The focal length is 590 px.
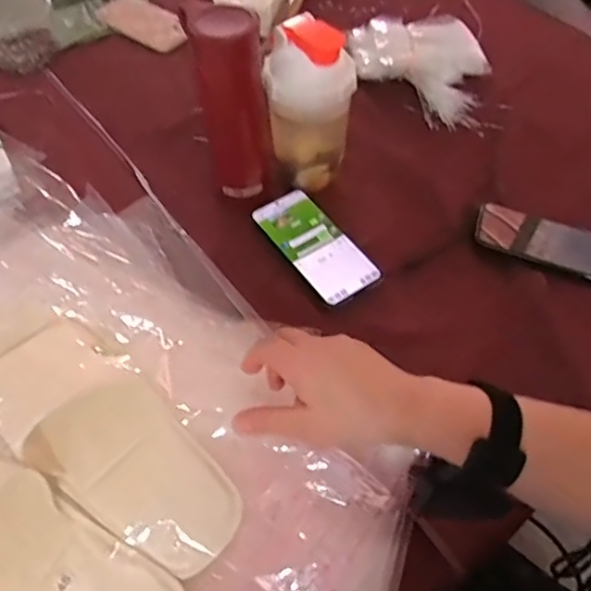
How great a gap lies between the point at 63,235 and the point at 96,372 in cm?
21.2

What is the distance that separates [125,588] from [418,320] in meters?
0.374

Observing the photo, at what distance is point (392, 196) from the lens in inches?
28.81

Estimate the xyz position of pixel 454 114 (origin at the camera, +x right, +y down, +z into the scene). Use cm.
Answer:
(22.7, -25.9, 83.9)

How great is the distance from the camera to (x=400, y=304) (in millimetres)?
633

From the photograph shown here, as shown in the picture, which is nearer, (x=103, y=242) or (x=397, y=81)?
(x=103, y=242)

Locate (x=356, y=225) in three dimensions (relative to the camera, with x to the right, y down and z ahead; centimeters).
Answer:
(7.1, -8.2, 68.6)

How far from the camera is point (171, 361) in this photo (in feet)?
1.639

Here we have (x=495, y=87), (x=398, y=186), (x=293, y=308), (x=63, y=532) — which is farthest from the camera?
(x=495, y=87)

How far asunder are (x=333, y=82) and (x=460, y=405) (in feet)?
1.211

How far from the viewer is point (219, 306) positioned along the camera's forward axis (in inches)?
24.27

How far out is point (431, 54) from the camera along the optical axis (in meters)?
0.886

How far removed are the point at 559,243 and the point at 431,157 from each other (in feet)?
0.677

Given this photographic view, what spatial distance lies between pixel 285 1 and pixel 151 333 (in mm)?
789

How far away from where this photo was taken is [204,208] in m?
0.706

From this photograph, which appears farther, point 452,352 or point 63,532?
point 452,352

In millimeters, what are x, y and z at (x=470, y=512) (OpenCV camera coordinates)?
(127, 158, 429)

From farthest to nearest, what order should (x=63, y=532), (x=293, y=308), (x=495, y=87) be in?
(x=495, y=87) > (x=293, y=308) > (x=63, y=532)

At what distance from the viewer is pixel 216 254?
0.657 metres

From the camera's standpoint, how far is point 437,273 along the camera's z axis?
64.9 centimetres

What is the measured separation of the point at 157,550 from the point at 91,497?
6.6 cm

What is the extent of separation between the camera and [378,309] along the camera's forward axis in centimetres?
62.5

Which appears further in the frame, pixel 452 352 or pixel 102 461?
pixel 452 352
